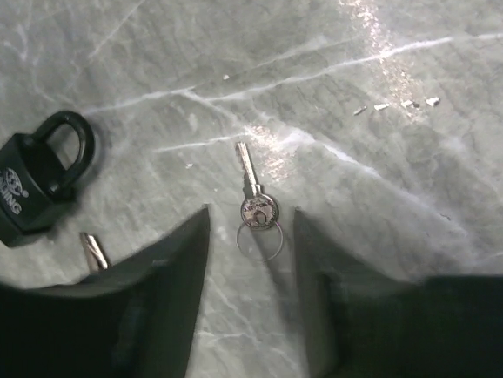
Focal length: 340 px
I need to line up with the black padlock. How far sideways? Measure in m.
0.131 meters to the left, roughly.
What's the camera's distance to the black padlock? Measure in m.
Approximately 0.195 meters.
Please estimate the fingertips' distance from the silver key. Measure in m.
0.028 meters, roughly.
